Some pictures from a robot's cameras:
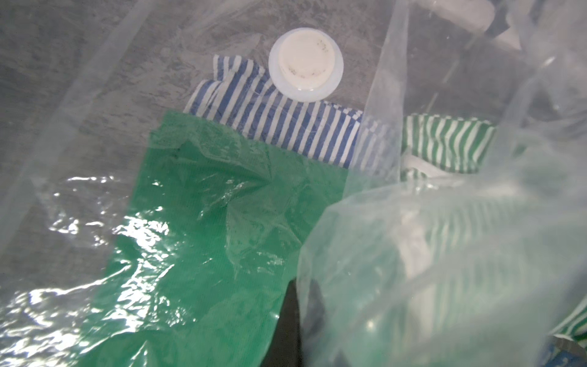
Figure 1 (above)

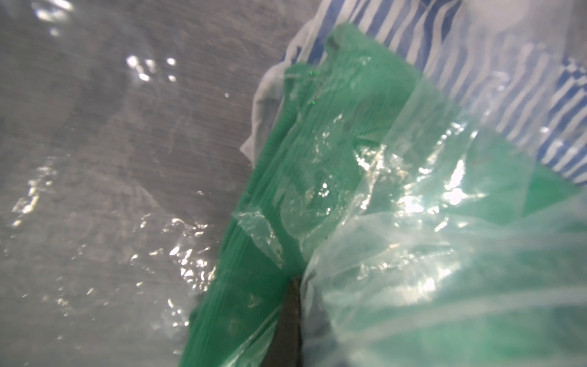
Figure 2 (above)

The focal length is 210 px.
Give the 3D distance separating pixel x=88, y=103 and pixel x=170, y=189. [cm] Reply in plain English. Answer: Best guess: 4.4 cm.
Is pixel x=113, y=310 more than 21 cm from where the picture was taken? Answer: no
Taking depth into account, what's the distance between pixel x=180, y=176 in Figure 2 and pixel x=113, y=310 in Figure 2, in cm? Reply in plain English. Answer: Approximately 6.9 cm.
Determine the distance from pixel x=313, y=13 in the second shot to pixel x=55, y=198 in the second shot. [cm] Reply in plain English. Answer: About 13.3 cm apart.
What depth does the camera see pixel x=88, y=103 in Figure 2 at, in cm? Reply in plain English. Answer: Estimated at 8.3 cm.
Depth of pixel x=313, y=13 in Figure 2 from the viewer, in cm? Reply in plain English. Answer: Roughly 9.1 cm from the viewpoint.
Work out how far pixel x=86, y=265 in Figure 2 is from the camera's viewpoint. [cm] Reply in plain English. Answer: Around 9.2 cm.
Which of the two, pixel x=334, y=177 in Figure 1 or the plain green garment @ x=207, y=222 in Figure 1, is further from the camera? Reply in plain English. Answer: Pixel x=334, y=177 in Figure 1 is deeper.
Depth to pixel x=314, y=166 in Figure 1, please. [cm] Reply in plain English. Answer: That's 18.5 cm.
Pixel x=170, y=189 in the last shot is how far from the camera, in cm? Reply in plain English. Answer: Depth: 9.4 cm.
